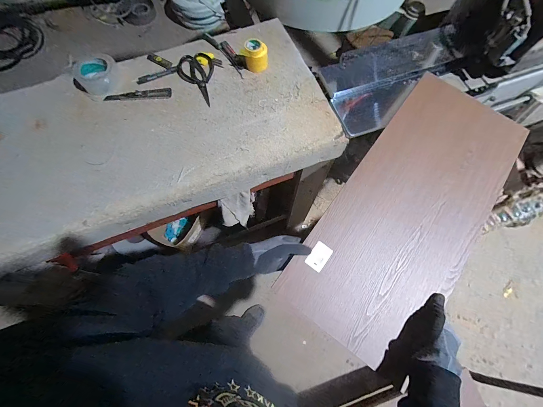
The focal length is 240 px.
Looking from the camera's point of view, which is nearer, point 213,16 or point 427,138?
point 427,138

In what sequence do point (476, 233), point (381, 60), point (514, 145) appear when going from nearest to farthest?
point (476, 233) < point (514, 145) < point (381, 60)

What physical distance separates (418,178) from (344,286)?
340 millimetres

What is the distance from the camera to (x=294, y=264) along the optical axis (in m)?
0.548

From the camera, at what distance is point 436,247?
1.874 feet

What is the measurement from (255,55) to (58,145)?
2.362 feet

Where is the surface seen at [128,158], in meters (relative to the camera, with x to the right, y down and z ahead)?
(-0.395, -0.125, 0.667)

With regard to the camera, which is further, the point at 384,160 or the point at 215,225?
the point at 215,225

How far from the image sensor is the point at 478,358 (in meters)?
1.382

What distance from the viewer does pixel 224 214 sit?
2.810 feet

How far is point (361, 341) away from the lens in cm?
50.4

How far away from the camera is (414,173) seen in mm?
623

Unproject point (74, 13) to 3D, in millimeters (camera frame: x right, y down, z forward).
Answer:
(-1495, -1443, 1830)

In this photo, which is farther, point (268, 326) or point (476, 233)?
point (268, 326)

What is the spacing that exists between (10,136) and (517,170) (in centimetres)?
199.6

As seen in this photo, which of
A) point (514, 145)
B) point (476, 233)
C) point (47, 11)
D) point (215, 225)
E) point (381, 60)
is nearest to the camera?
point (476, 233)

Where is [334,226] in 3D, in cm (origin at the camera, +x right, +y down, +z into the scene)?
(15.1, 5.6, 57.6)

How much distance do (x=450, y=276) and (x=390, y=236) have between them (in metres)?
0.157

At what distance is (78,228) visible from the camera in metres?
0.590

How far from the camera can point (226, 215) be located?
0.865 meters

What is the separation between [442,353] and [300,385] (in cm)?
114.7

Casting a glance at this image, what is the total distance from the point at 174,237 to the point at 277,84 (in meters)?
0.855

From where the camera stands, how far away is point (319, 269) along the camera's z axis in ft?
1.785
